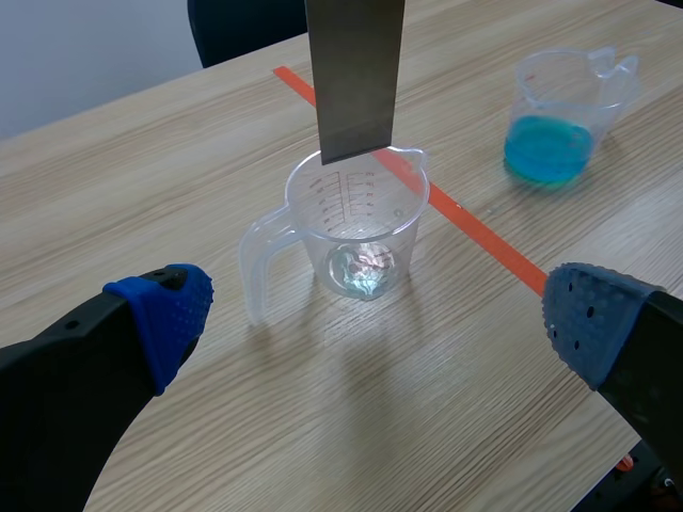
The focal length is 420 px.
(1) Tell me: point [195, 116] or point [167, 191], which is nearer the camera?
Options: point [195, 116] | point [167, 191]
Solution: point [167, 191]
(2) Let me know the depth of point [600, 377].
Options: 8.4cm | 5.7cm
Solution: 8.4cm
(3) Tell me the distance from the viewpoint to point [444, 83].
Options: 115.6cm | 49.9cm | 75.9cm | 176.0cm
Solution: 49.9cm
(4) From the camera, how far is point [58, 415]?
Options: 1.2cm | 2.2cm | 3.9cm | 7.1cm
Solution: 7.1cm
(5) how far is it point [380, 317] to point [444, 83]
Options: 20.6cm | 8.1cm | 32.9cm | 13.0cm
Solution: 32.9cm
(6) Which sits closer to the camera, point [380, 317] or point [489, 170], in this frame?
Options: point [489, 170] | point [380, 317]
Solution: point [380, 317]
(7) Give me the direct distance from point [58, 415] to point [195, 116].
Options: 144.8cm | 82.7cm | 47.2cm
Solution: 47.2cm
